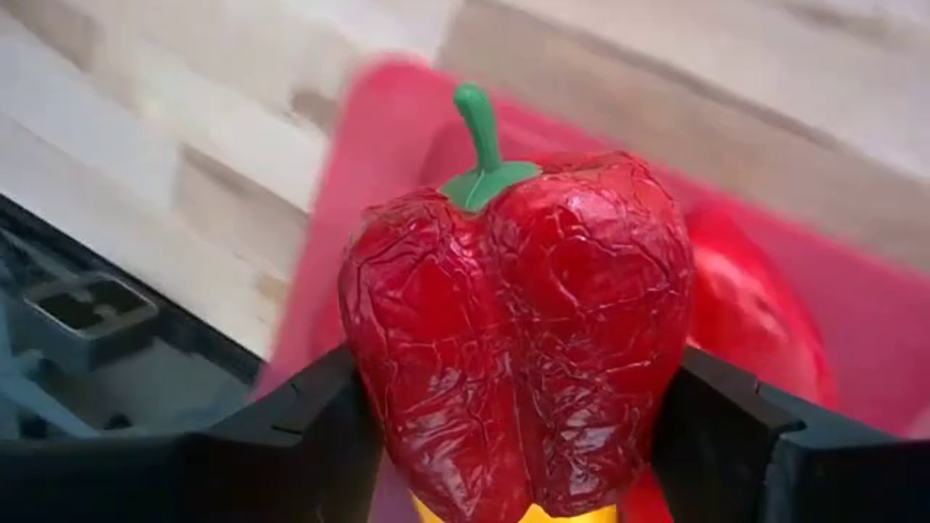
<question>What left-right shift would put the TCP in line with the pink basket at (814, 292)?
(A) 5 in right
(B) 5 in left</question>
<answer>A</answer>
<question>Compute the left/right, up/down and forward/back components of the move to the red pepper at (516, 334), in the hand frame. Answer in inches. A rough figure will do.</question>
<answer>0 in left, 1 in up, 1 in back</answer>
